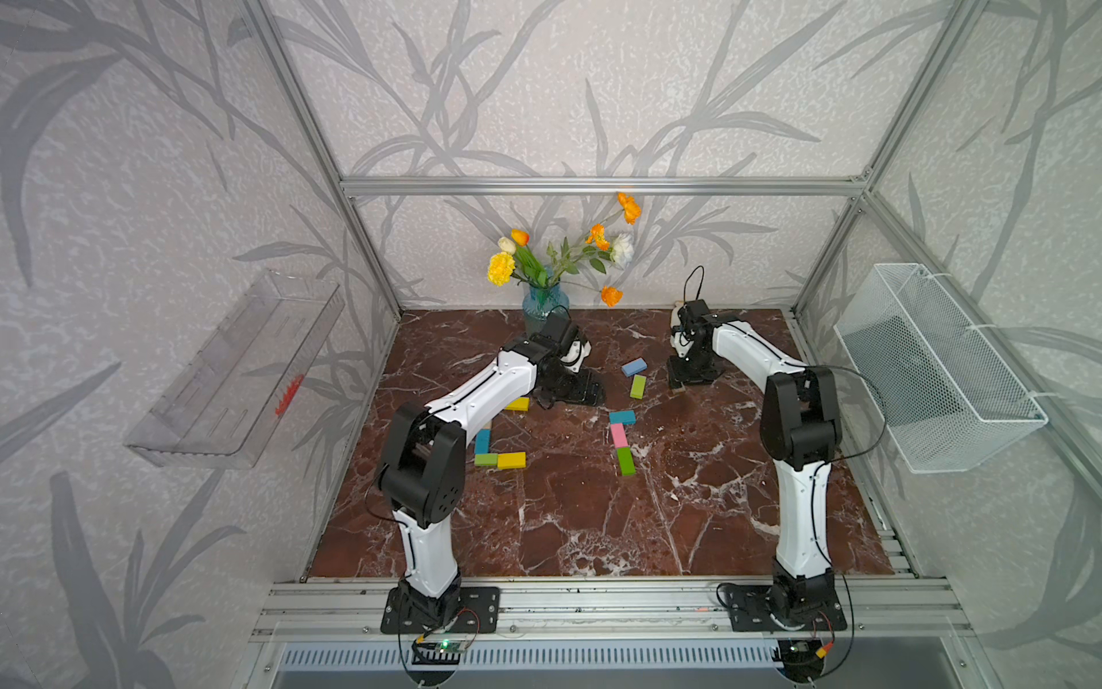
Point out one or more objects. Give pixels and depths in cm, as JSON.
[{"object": "pink block", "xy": [620, 437], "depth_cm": 96.2}, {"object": "artificial flower bouquet", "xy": [516, 258], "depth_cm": 100.9}]
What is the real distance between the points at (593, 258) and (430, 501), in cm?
69.1
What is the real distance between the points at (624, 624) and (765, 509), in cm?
36.4
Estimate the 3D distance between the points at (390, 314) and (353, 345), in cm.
20.1
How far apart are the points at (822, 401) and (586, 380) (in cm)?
39.2
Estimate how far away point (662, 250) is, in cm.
112.9
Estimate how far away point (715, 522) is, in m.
0.856
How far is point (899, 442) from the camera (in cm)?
74.0
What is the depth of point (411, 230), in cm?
106.9
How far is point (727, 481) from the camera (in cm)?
91.1
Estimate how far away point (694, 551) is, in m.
0.819
